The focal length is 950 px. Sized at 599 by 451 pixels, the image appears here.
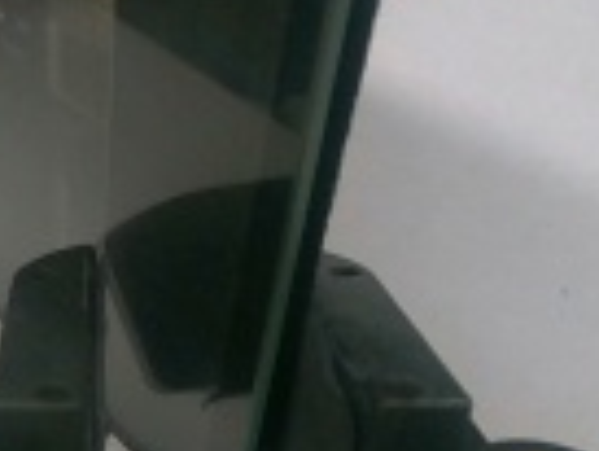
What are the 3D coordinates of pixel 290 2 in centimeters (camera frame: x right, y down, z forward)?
(-0.1, -1.5, 6.8)

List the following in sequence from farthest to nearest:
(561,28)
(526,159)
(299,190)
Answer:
(561,28) → (526,159) → (299,190)

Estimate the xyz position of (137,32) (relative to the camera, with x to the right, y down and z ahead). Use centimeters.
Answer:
(-1.4, -1.6, 8.0)

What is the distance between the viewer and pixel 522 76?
21.0 centimetres

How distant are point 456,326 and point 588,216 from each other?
0.118ft

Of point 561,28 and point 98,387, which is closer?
point 98,387

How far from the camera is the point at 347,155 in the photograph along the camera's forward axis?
193mm

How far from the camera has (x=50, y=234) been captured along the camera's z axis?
0.341ft

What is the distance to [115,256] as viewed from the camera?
0.093 meters

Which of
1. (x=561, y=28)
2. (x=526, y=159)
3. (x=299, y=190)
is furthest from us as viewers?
(x=561, y=28)

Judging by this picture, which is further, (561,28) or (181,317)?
(561,28)

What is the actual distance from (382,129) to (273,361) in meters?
0.123

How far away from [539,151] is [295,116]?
13.3cm

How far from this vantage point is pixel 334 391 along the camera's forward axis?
0.255 feet

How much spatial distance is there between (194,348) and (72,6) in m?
0.033

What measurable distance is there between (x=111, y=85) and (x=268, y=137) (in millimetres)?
19

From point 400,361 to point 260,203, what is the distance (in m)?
0.017

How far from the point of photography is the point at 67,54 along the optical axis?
0.289 ft

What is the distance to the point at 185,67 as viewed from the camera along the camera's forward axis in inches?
3.05

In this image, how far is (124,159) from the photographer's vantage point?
0.087m

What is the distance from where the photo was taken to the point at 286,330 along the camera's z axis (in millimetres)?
80

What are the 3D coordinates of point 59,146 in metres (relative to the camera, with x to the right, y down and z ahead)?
(-0.024, -0.008, 0.094)

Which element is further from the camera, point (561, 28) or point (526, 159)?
point (561, 28)
